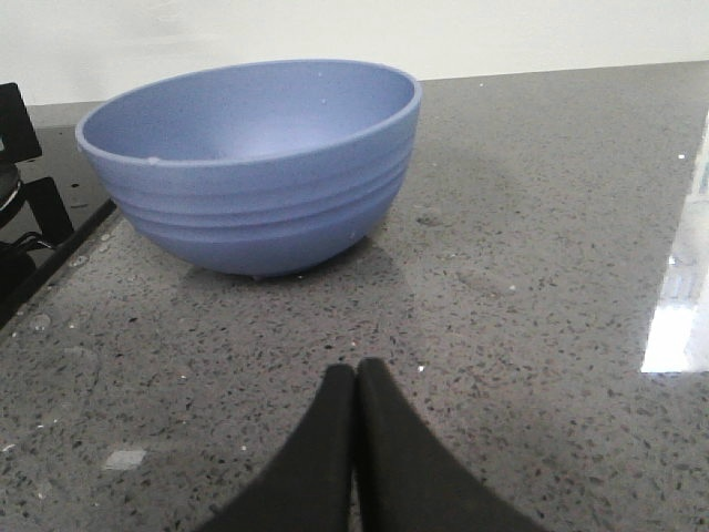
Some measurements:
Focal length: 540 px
- How far are the fingers' ends from the light-blue ribbed bowl located at (x=256, y=166)?
- 9.2cm
